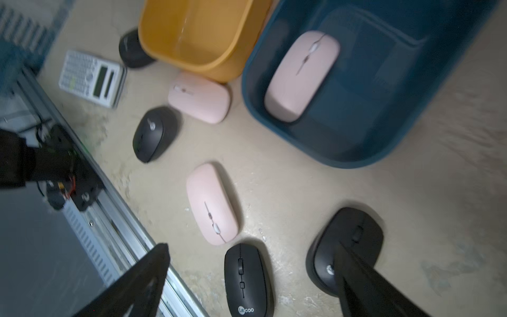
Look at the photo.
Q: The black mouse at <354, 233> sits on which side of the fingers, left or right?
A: The lateral correction needed for the black mouse at <354, 233> is to the right.
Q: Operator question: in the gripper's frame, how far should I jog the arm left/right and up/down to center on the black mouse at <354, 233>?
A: The sideways and vertical offset from the gripper's axis to the black mouse at <354, 233> is 11.2 centimeters right and 6.8 centimeters down.
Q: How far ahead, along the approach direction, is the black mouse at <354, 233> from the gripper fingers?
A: In the gripper's forward direction, the gap from the tips to the black mouse at <354, 233> measures 7.8 centimeters.
